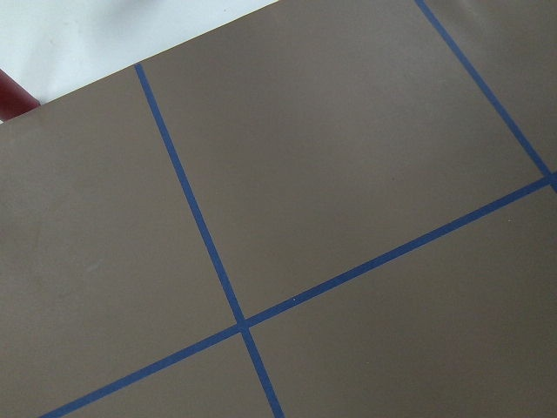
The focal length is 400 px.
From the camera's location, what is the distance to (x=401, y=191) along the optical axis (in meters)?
0.490

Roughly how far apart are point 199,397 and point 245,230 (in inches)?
7.60

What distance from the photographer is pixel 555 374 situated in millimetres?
418

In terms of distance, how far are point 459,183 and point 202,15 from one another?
517 mm

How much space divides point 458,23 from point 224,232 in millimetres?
424

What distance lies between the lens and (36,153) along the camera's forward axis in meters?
0.551

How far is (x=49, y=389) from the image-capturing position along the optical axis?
18.08 inches

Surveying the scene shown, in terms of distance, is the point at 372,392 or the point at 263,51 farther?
the point at 263,51

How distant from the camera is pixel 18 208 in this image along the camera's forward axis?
1.736ft

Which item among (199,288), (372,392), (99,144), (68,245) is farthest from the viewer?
(99,144)

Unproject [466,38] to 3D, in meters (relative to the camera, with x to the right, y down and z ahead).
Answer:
(0.252, -0.232, 0.543)

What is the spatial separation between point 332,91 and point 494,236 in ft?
0.883

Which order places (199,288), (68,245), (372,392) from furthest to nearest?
(68,245) → (199,288) → (372,392)

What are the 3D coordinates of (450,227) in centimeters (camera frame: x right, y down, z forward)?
(20.0, 1.9, 47.2)

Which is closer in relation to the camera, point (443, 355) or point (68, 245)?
point (443, 355)

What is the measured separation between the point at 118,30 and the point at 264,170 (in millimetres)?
425

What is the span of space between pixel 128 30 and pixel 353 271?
1.897 feet

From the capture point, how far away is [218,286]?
0.477 meters

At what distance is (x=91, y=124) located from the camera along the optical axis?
55.7cm

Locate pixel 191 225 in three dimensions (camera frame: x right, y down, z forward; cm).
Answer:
(-10.8, 1.8, 50.1)

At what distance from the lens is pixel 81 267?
0.498m

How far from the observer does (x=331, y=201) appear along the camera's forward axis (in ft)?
1.621

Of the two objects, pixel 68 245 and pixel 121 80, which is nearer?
pixel 68 245
